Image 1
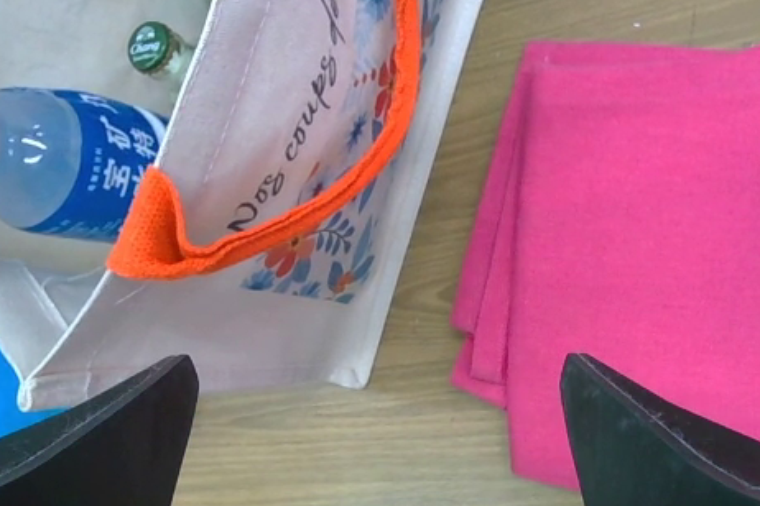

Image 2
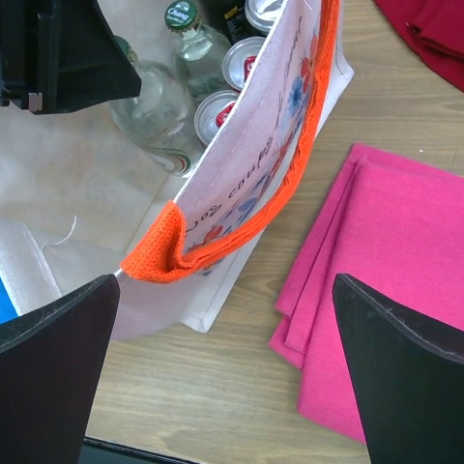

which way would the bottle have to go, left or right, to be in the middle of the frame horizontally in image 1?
right
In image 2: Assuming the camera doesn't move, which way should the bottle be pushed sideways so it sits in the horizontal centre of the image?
right
